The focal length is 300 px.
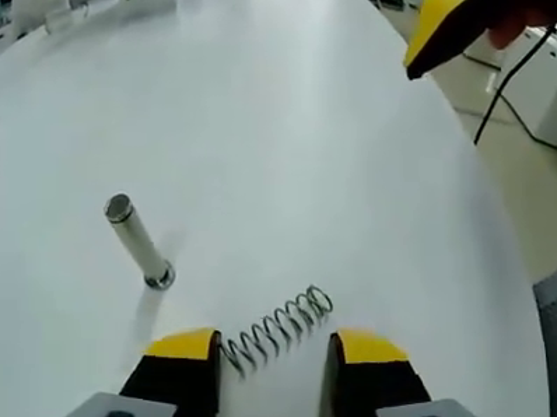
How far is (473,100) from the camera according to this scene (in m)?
2.051

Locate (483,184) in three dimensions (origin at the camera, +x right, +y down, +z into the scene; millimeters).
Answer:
(164, -18, 195)

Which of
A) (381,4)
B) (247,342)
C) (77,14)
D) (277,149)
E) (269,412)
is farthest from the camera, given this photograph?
(381,4)

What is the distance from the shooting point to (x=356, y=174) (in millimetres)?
195

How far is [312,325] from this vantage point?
131 mm

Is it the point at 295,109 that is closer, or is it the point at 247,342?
the point at 247,342

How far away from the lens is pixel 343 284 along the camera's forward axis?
145 mm

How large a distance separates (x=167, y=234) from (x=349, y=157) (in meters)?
0.133

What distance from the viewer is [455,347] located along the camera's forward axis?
0.120 metres

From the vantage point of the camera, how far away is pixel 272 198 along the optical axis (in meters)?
0.180

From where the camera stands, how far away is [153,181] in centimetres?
18.6

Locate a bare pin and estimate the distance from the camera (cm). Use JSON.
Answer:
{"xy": [139, 244], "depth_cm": 11.5}

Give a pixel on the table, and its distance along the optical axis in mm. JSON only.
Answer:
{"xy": [302, 128], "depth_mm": 227}

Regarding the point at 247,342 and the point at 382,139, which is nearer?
the point at 247,342

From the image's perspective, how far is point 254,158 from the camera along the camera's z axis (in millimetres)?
202

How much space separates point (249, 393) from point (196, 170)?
142 mm

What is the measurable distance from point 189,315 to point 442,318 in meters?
0.129

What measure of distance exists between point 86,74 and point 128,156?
0.229m

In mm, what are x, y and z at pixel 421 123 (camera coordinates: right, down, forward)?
(132, -77, 241)
